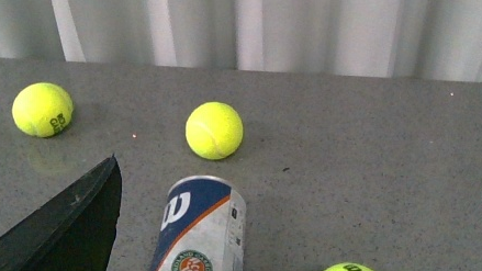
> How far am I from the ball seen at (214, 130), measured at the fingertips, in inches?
16 inches
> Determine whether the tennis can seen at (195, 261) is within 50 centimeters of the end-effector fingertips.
Yep
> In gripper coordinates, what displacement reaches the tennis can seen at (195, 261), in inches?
Left by 2 inches, down by 9 inches, forward by 5 inches
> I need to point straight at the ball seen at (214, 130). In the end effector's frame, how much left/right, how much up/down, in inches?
Left by 2 inches, down by 9 inches
